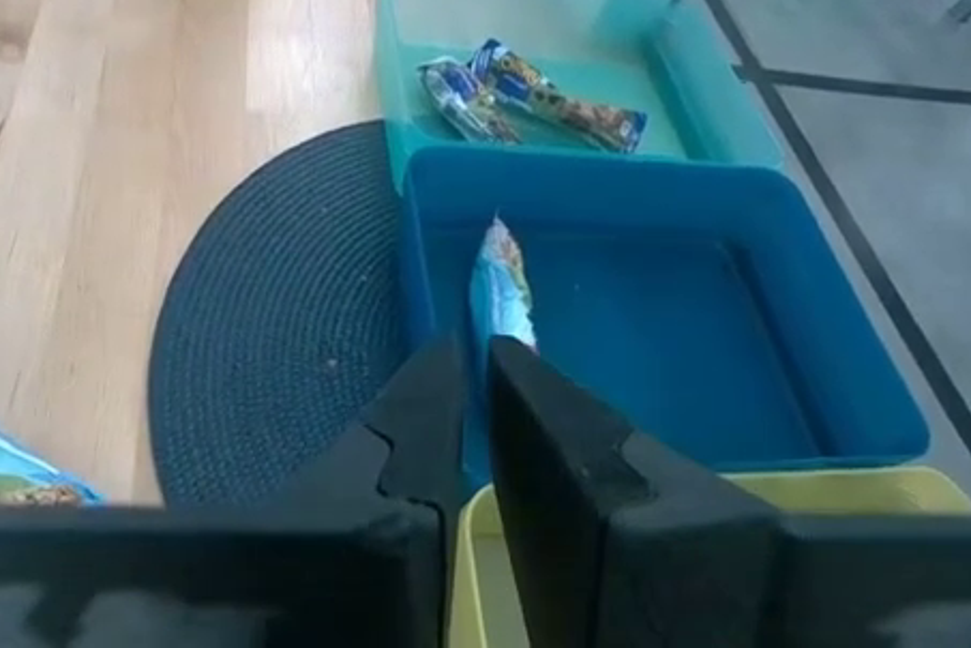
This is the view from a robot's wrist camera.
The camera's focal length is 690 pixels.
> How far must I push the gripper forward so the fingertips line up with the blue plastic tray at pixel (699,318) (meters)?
0.318 m
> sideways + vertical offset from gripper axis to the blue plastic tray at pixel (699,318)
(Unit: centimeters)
Right 18.7 cm / down 14.3 cm
